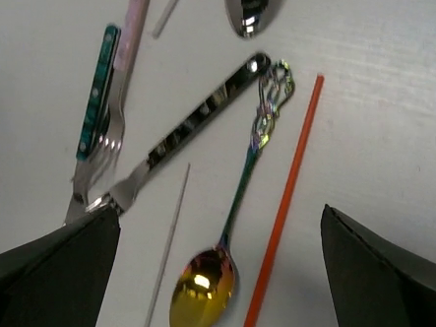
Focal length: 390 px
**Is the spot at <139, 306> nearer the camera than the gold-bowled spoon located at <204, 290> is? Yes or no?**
no

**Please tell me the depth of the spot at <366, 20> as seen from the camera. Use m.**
0.239 m

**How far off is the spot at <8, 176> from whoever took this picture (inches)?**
15.3 in

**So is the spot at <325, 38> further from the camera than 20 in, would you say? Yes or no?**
no

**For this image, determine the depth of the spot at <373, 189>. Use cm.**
23.7 cm

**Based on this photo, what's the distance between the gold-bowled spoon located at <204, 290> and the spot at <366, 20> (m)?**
0.206 m

